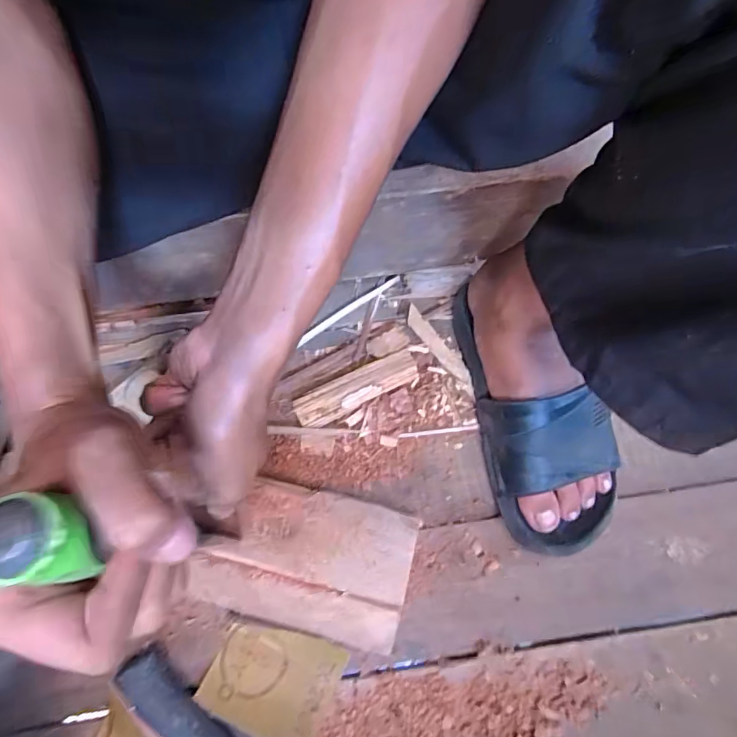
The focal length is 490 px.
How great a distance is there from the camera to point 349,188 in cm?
24.8

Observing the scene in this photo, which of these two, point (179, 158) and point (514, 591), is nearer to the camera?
point (179, 158)

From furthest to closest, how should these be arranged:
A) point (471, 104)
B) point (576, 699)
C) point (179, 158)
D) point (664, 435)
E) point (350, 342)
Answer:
point (350, 342), point (576, 699), point (179, 158), point (664, 435), point (471, 104)

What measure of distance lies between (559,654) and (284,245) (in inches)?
15.33

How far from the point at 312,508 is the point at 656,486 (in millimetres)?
317

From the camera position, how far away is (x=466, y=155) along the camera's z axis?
276 millimetres

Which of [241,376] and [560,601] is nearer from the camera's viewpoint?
[241,376]

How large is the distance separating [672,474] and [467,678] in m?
0.26

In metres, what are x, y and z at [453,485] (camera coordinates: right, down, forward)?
(0.080, 0.111, 0.457)

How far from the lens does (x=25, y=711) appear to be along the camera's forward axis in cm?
37.8

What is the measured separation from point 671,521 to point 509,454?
16.1cm

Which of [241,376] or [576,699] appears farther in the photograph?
[576,699]

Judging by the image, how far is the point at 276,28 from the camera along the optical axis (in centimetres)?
30.7

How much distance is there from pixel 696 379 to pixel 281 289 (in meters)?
0.22

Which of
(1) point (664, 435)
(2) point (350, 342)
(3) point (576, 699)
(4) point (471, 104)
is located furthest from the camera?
(2) point (350, 342)

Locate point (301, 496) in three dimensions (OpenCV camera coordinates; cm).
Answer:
(-5.7, 10.8, 39.9)

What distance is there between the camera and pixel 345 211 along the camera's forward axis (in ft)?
0.82

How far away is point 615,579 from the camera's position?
0.42 meters

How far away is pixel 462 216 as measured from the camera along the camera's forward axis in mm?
467

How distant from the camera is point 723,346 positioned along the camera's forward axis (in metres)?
0.23

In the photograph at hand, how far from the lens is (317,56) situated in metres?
0.24

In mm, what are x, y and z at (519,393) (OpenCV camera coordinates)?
(127, 22, 413)

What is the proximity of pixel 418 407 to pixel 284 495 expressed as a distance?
0.16 metres
